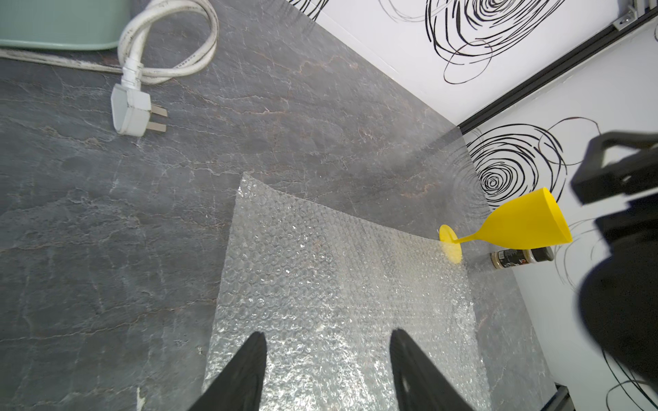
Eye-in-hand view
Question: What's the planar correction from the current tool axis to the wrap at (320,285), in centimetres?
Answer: left 0.7 and down 9.9

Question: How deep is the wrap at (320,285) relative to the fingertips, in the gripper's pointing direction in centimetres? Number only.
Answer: 12.7

